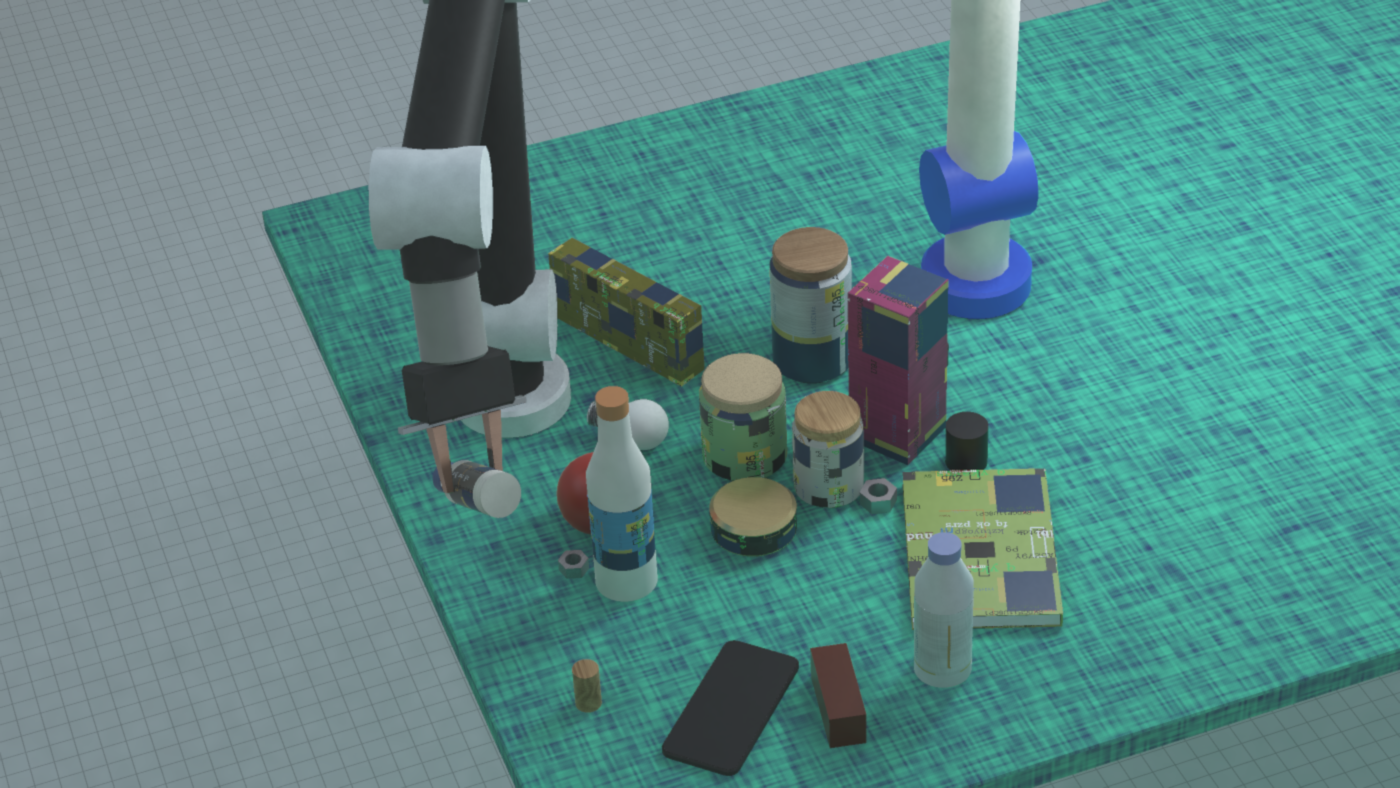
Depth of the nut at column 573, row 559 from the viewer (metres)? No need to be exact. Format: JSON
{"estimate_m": 2.8}
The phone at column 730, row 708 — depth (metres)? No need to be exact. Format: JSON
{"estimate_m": 2.7}
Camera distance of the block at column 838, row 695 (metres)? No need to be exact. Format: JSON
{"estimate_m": 2.6}
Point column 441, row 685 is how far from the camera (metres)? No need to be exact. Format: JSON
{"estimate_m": 3.9}
